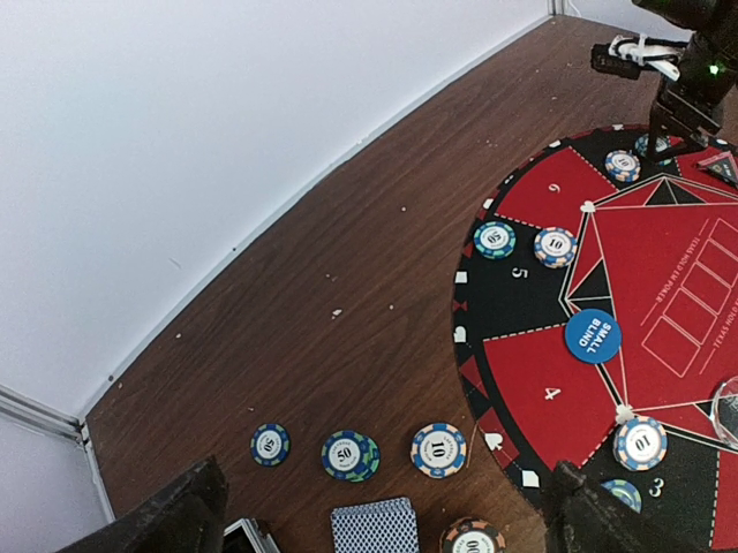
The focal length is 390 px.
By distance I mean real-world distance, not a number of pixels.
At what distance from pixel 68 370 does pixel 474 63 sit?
0.78 metres

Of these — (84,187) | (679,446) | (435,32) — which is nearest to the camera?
(679,446)

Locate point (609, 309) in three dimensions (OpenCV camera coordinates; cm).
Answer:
(19.6, 1.8, 29.2)

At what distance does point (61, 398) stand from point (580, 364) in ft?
2.09

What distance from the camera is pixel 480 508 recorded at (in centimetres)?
24.8

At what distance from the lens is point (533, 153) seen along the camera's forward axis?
1.357 feet

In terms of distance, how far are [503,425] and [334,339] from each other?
17.3 cm

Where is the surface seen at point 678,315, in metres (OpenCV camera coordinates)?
(0.257, 0.023, 0.266)

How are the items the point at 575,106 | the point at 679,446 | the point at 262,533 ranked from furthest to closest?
the point at 575,106
the point at 262,533
the point at 679,446

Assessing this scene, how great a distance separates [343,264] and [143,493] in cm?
34.2

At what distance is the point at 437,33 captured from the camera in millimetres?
512

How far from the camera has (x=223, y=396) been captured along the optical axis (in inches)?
14.43

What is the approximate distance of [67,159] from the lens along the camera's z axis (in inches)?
11.80

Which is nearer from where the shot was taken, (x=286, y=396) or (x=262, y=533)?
(x=262, y=533)

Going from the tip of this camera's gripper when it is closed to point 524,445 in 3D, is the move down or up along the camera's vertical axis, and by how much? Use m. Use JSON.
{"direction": "down", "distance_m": 0.064}

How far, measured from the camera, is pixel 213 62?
13.91 inches

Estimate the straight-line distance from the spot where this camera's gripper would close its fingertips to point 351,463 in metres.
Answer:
0.21

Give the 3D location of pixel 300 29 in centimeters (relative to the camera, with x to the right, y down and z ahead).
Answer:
(-9.6, -31.2, 39.0)

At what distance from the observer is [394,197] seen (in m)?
0.44

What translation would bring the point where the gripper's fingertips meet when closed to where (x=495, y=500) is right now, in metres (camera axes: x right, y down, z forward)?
(0.084, 0.103, 0.155)

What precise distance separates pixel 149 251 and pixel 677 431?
570 millimetres

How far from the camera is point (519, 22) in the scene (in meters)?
0.60

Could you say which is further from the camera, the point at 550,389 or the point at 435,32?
the point at 435,32

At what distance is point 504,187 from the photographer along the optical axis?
1.300 ft

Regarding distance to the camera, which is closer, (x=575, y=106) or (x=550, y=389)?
(x=550, y=389)

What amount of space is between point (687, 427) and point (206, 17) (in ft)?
1.92

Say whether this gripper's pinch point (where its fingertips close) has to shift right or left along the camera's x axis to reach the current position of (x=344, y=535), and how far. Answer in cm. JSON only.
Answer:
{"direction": "left", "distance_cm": 2.8}
